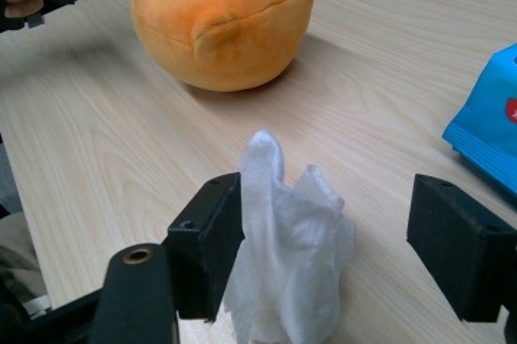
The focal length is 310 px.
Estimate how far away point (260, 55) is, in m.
0.22
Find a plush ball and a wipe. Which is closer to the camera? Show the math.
Plush ball: at (223, 42), depth ≈ 20.6 cm
Wipe: at (282, 301), depth ≈ 12.5 cm
Depths: 12.5 < 20.6
Closer to the camera: wipe
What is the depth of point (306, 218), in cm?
10.7
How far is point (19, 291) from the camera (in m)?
0.29
